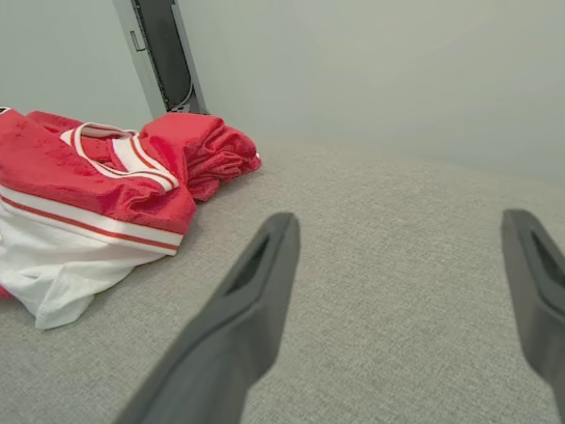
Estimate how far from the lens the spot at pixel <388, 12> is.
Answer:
Somewhere near 775 mm.
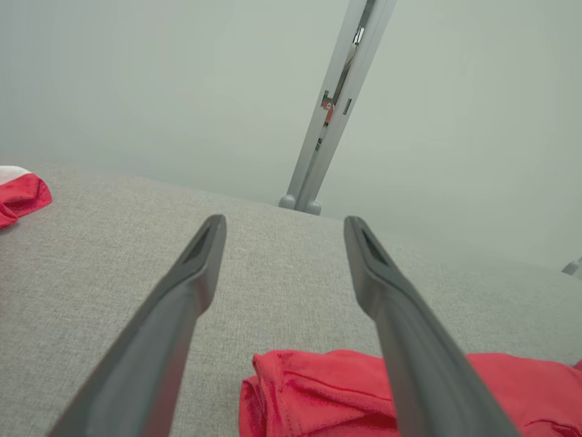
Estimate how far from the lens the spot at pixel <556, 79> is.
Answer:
Somewhere near 659 mm.
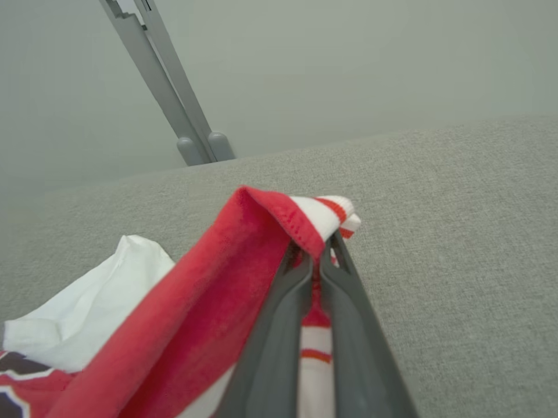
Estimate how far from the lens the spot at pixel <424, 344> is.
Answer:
Somewhere near 152 mm.
